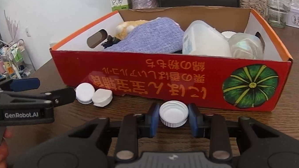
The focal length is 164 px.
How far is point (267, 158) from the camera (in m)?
0.047
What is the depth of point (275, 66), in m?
0.132
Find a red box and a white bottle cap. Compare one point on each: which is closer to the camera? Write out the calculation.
Red box: pixel (165, 79), depth ≈ 17.2 cm
White bottle cap: pixel (174, 113), depth ≈ 12.9 cm
Compare the depths: 12.9 < 17.2
Closer: white bottle cap
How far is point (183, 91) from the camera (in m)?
0.177
